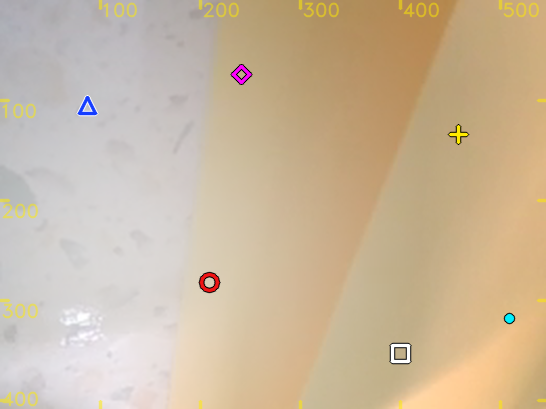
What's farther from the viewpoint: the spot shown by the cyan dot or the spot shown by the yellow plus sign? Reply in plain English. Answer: The spot shown by the cyan dot, I'd say.
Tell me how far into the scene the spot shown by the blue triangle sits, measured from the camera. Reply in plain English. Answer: Maybe 7.6 centimeters.
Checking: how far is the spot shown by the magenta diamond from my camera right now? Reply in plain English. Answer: 8.4 centimeters, roughly.
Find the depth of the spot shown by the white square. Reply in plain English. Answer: Its depth is about 10.6 centimeters.
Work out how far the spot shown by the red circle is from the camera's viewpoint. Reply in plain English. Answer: Around 9.2 centimeters.
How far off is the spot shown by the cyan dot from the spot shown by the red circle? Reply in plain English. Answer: Just about 5.3 centimeters.
